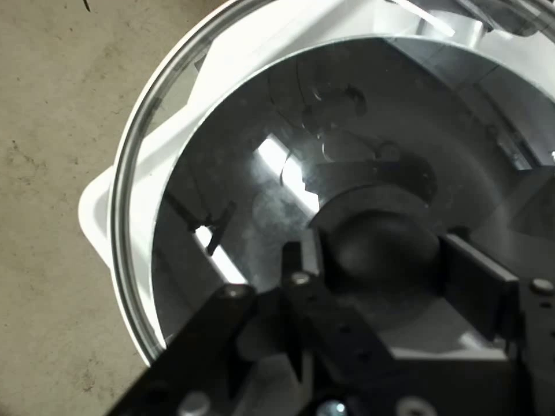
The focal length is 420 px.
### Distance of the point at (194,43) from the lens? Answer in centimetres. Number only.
21.1

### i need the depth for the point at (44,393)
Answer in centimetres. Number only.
141.7

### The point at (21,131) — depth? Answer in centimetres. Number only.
136.0

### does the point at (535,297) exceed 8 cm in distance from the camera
yes

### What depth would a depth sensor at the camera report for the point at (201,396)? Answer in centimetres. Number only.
8.5

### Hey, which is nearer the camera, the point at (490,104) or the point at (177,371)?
point at (177,371)

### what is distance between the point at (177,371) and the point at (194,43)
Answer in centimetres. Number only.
16.8

